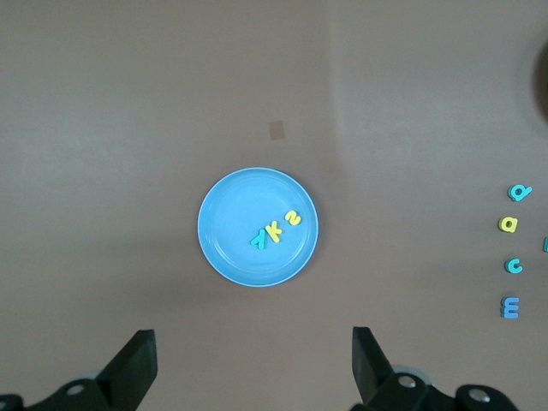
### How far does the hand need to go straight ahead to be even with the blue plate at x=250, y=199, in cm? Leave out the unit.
39.8

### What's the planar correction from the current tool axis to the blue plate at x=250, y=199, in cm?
left 3.4 / up 4.5

